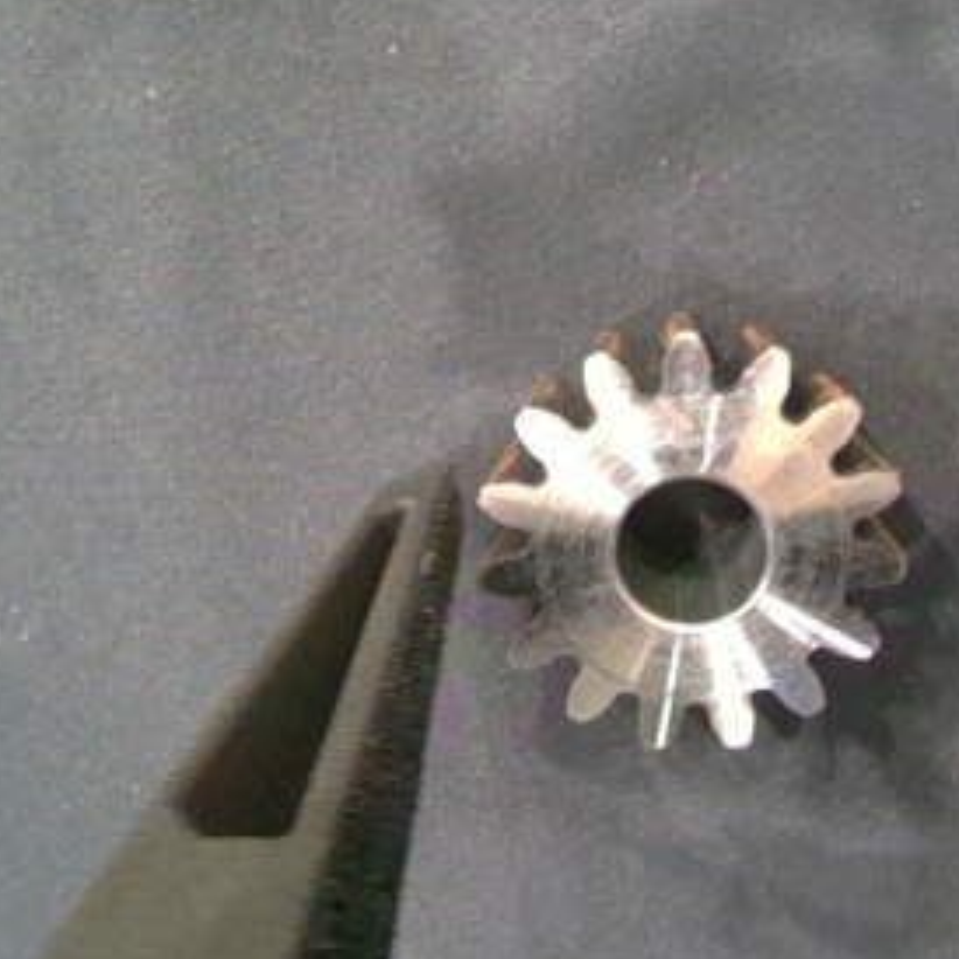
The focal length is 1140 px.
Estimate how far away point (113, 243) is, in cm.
12.7
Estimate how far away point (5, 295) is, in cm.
12.8
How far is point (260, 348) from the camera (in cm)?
13.0
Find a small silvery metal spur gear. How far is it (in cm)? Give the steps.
Location: (649, 470)
Edges: (577, 658), (834, 386)
Apparent size = √((834 − 577)² + (658 − 386)²) = 374 px
Actual size ≈ 3.8 cm
Distance from the camera = focal length × actual size ÷ apparent size = 1140 × 3.8 ÷ 374 = 11.6 cm
